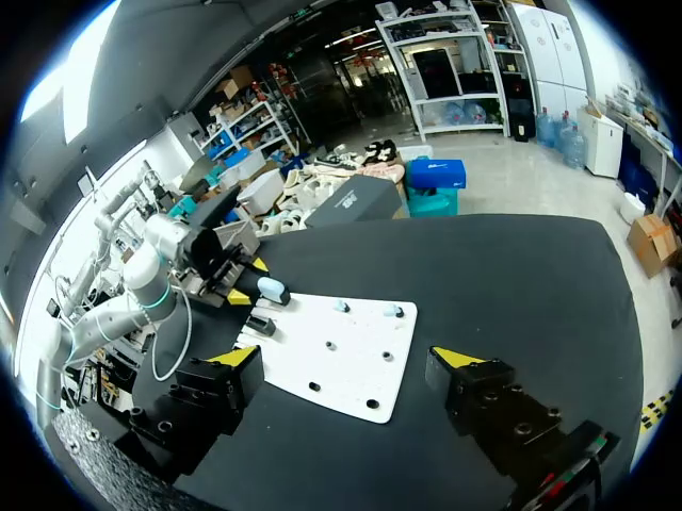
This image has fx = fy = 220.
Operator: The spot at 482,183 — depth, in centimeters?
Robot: about 155.2 centimeters
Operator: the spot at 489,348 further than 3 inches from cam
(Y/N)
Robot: Y
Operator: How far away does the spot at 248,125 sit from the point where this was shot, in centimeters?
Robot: about 316.1 centimeters
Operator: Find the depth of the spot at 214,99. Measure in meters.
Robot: about 3.015 meters
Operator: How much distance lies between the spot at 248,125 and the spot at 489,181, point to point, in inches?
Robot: about 151.0 inches
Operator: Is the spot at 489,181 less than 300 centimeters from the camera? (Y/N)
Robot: Y
